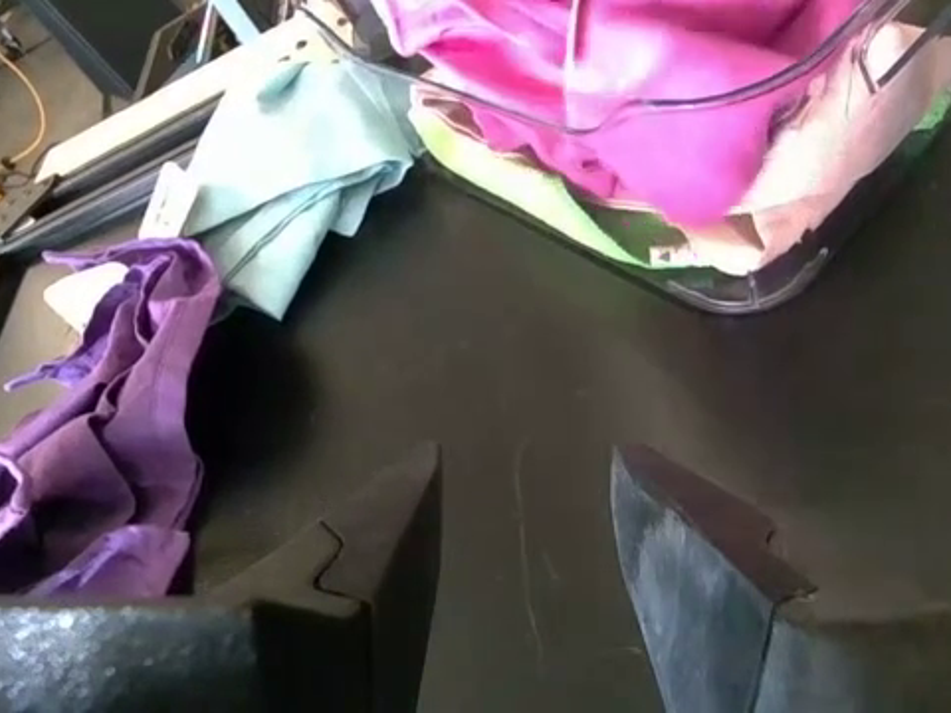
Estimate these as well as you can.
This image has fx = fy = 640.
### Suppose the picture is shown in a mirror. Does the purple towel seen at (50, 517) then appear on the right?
yes

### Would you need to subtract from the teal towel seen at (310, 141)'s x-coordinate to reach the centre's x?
no

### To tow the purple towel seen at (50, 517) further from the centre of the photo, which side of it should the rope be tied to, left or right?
left

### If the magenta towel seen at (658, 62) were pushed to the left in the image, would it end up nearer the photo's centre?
yes

